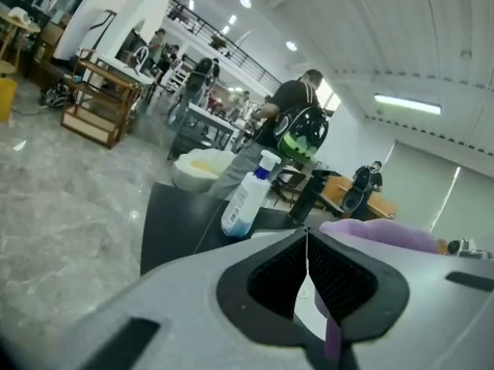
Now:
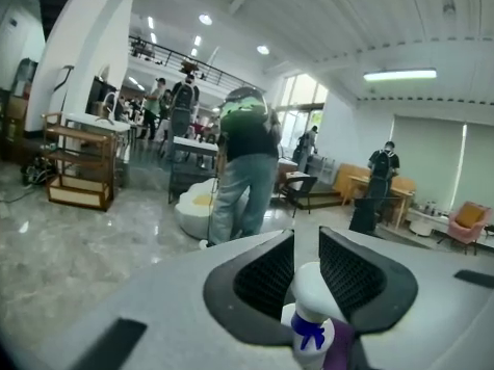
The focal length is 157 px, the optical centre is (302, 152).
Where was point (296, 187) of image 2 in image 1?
[285, 179]
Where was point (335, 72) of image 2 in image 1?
[351, 85]
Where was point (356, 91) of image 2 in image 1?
[365, 109]
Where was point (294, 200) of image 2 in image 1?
[280, 191]
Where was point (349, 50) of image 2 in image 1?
[368, 69]
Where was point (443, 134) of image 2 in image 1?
[436, 171]
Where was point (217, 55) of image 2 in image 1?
[247, 39]
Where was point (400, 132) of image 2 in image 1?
[397, 158]
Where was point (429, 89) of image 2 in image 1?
[432, 125]
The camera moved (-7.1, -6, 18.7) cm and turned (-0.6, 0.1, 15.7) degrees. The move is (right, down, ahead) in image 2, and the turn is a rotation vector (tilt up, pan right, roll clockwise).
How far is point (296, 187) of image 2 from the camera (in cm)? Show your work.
Same point in image 1: (285, 179)
Lens distortion: small
Without the rotation = (285, 179) rotated by (0.6, -0.1, -15.7) degrees = (292, 181)
Shift in y = 181 − 187 = -6 px, too small to triangulate
Depth ≈ 237.0 cm
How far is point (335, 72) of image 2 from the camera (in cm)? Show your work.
Same point in image 1: (351, 85)
Lens distortion: too large to triangulate
Depth ≈ 327.2 cm
